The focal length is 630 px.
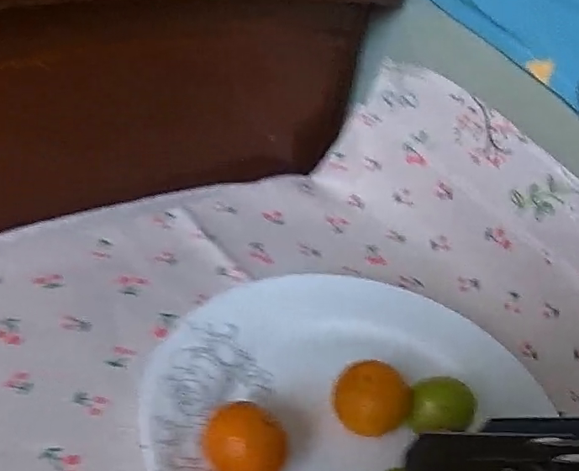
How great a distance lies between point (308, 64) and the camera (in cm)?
41.9

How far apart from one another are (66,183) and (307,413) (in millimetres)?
190

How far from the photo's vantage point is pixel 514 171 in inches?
14.70

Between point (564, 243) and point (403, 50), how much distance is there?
0.173m

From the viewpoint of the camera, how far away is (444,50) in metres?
0.405

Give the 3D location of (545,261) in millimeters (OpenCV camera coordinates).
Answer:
(158, 10, 365)

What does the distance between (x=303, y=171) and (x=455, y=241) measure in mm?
130

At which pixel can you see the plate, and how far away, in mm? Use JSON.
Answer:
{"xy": [364, 313], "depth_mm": 337}

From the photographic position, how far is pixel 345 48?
0.433 m

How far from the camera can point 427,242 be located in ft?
1.371

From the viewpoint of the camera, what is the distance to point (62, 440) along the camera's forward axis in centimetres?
23.6

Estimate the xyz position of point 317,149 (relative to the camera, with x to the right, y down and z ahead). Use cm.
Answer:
(2.2, -6.5, 47.3)

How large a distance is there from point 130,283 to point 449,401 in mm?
175

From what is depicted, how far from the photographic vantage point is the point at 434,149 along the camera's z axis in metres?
0.412

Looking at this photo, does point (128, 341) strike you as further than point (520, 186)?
No

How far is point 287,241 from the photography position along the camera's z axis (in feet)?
1.289

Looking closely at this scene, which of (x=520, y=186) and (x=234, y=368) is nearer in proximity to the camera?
(x=234, y=368)

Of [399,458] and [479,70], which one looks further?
[479,70]
